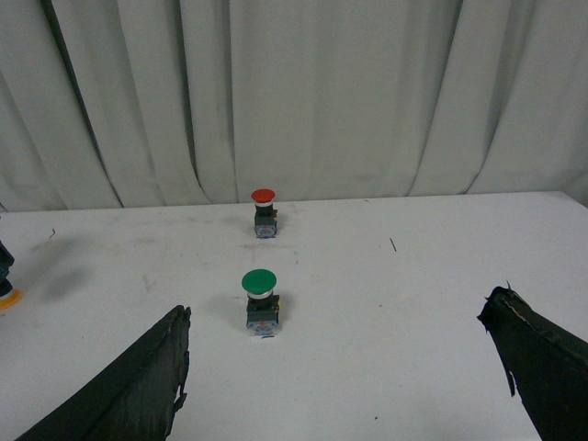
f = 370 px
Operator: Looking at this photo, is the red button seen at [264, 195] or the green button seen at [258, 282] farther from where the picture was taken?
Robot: red button
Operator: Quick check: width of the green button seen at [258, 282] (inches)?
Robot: 1.5
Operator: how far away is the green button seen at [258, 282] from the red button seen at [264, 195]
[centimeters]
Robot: 21.8
